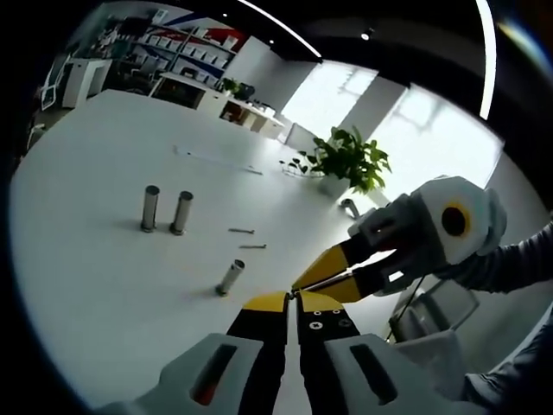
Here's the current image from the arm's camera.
the depth at the plant @ [350, 161] in m? Answer: That's 0.78 m.
From this vantage point, how far off is point [424, 106] in m? Answer: It's 1.87 m away.
Give me the range from the camera to the thin cotter pin @ [322, 284]. Give it in m. Answer: Somewhere near 0.13 m.
Distance of point [298, 134] from the lens in m? Answer: Point [298, 134] sits about 1.66 m away.
How far does point [248, 132] lie from the point of view of this shot in m? Answer: It's 1.01 m away.
What's the distance from my viewpoint to point [280, 61] in m? Answer: 4.19 m or so.
Find the distance between point [248, 132] and the thin cotter pin @ [322, 284]. Give it in m. Answer: Around 1.06 m, point to point.
